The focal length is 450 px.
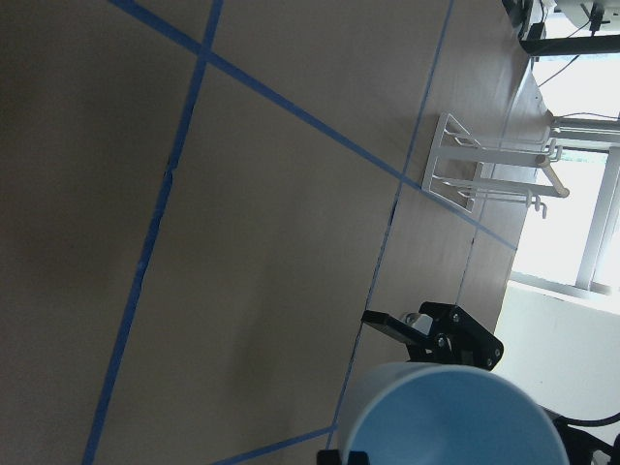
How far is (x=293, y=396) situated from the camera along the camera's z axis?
581 millimetres

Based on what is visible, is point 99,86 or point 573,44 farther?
point 573,44

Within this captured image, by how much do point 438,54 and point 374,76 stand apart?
184 mm

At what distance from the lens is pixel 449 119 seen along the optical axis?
76.5cm

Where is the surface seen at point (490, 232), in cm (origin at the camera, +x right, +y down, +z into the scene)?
(43.6, -0.5, 109.0)

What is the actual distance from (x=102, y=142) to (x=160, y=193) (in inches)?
2.42

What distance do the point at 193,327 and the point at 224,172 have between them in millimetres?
149

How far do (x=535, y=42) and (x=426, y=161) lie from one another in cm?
64.4

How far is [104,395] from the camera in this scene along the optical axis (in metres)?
0.367

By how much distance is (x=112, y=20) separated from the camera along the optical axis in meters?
0.313

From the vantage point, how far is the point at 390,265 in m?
0.717

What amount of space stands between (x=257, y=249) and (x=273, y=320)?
96 millimetres

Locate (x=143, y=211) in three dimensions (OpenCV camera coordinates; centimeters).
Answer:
(-13.4, -1.9, 36.2)

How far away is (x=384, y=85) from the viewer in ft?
1.949

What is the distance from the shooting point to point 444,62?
2.338ft

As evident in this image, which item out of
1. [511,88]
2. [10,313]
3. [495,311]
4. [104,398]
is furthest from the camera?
[495,311]

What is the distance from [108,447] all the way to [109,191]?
21.8 cm

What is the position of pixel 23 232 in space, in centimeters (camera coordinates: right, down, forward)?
(-19.0, -0.1, 29.7)

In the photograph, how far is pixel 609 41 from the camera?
103.2cm

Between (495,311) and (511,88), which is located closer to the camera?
(511,88)

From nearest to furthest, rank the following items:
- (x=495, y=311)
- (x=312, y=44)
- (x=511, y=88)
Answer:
(x=312, y=44), (x=511, y=88), (x=495, y=311)

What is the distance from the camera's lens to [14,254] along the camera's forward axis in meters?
0.295

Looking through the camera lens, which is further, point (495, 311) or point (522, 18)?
point (495, 311)
